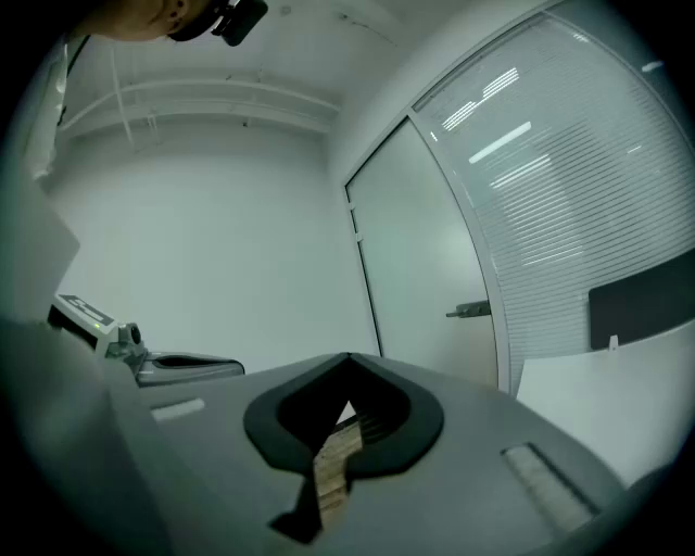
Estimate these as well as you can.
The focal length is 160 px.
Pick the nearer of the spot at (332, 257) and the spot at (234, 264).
The spot at (234, 264).
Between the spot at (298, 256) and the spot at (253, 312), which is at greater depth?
The spot at (298, 256).
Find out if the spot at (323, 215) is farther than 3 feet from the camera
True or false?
True.
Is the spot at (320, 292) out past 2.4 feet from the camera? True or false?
True.
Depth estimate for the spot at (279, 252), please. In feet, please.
4.2 feet.
